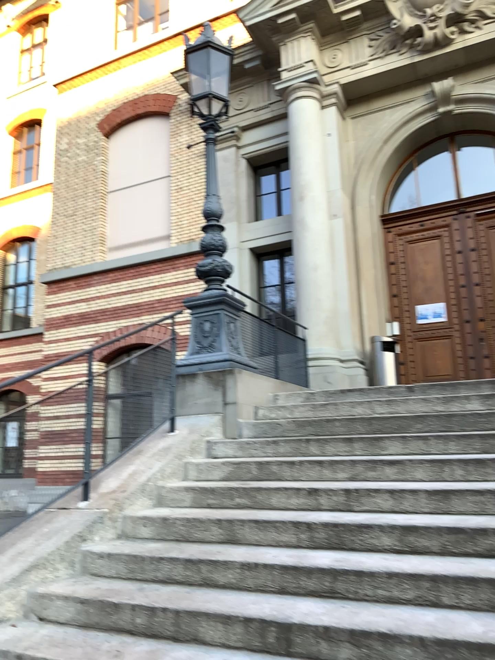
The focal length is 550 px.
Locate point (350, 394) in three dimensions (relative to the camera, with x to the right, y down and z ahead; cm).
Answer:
(95, 65, 498)

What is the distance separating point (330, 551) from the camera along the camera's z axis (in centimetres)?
273

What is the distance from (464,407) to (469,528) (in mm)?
1587

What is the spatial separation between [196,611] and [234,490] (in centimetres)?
109

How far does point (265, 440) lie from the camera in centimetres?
414

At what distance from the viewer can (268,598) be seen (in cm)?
244

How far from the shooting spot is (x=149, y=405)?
4117mm

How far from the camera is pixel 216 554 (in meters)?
2.81

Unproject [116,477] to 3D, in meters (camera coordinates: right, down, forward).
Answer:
(-0.88, 1.04, 3.72)

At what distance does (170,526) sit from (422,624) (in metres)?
1.60

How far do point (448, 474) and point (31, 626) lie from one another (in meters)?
2.31

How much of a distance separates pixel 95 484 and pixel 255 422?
1447mm

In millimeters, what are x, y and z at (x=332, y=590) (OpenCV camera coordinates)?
(375, 1165, 2393)

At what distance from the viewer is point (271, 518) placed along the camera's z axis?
306cm

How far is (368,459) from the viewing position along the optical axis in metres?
3.52

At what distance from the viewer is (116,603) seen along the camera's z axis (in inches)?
99.6

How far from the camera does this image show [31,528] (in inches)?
124
